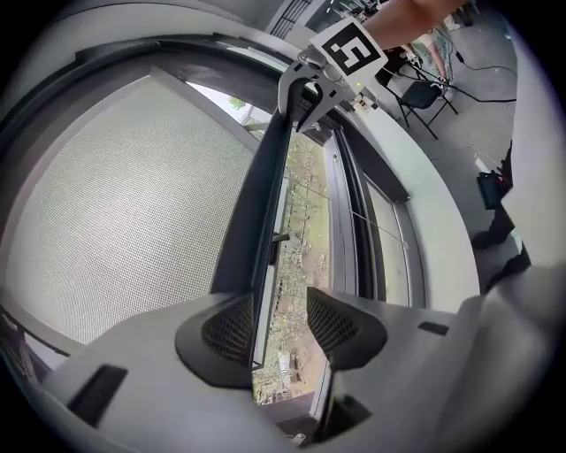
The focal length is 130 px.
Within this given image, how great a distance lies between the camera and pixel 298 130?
0.22m

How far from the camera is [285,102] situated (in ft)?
0.59

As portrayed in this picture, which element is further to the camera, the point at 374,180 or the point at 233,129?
the point at 374,180

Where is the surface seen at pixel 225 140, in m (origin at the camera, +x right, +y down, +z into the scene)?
(-0.215, -0.325, 0.435)

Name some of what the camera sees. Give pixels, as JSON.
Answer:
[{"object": "bar", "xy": [256, 212]}]

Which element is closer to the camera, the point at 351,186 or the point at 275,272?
the point at 351,186

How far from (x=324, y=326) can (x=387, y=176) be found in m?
0.80

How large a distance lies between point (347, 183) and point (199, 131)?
19.49 inches

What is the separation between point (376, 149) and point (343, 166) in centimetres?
36.1

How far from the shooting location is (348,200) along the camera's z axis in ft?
0.88

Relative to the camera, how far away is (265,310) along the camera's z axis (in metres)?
0.38

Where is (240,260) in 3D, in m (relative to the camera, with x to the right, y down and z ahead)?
(-0.032, 0.027, 0.099)

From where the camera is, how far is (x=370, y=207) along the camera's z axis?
267mm

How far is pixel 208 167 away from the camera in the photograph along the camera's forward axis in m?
0.37

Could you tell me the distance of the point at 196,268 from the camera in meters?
0.29

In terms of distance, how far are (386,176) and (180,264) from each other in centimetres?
92.4

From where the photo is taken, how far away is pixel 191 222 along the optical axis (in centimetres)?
30.7

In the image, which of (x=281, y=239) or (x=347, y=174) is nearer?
(x=347, y=174)
